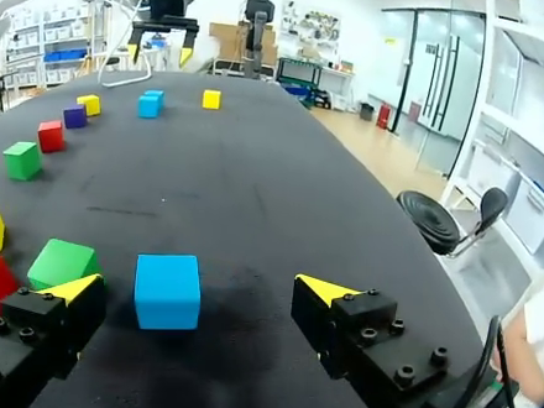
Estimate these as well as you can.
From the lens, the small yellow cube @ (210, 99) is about 45.0 cm away.
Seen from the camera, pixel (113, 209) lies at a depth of 17.8 cm.
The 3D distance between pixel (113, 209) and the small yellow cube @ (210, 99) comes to 33.9 cm.
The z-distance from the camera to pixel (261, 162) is 30.3 cm.
